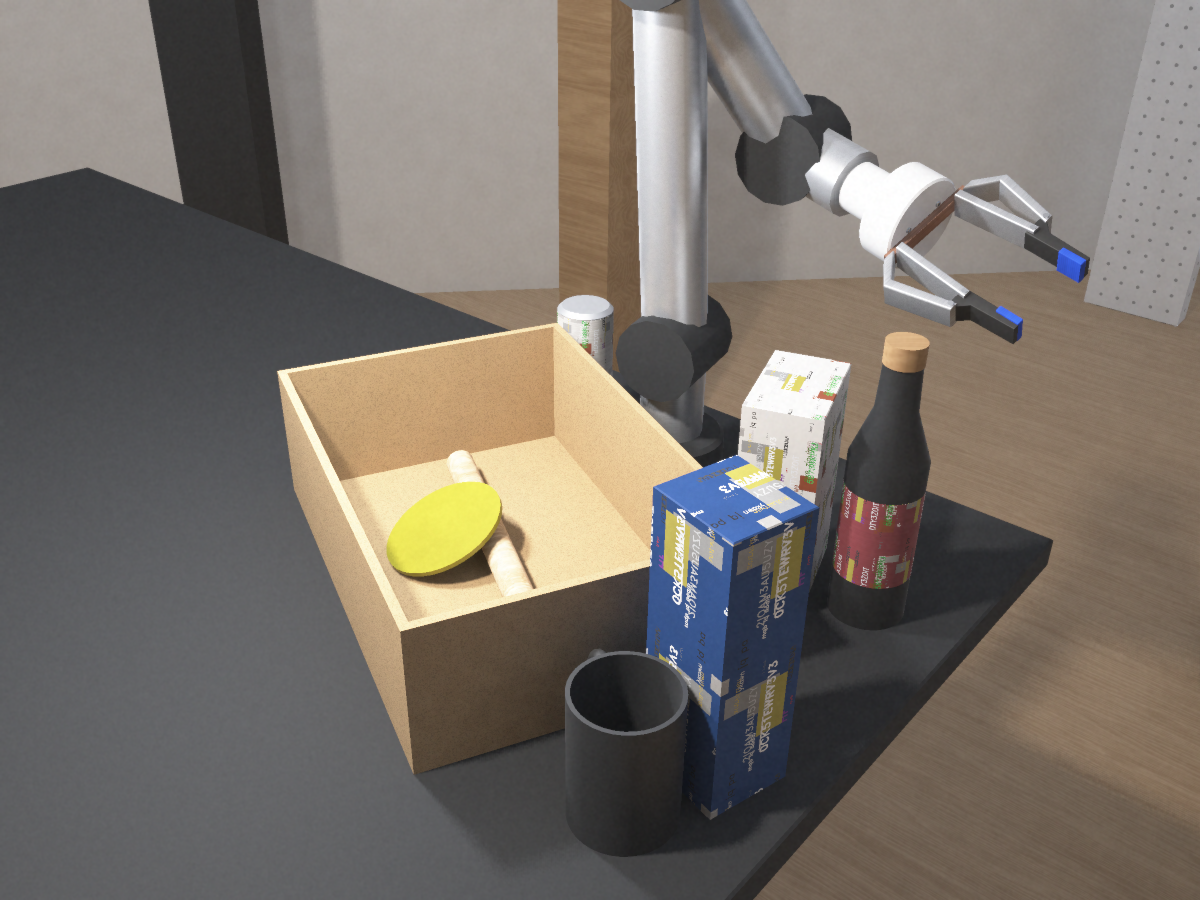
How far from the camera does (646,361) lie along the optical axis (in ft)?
3.374

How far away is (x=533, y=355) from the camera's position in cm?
109.5

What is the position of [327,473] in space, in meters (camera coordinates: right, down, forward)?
(-0.201, 0.017, 0.861)

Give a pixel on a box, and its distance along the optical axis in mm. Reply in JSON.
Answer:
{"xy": [731, 620], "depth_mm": 658}

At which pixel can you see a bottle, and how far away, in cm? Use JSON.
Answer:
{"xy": [883, 495], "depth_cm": 84.0}

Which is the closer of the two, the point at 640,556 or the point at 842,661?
the point at 842,661

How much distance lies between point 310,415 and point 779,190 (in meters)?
0.451

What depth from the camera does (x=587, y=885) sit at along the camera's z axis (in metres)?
0.693

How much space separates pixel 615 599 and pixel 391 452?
15.15 inches

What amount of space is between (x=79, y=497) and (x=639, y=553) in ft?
1.661

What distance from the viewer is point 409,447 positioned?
108.6 cm

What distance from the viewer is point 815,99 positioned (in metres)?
1.017

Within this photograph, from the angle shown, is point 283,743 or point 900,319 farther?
point 900,319

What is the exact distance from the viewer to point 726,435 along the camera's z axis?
3.804 ft

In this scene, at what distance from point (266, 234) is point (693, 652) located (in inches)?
81.55

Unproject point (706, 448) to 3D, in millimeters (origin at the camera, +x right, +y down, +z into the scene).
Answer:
(97, -1, 1070)

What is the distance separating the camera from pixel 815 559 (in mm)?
935

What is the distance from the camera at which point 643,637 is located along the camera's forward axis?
796 millimetres

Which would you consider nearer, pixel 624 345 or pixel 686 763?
pixel 686 763
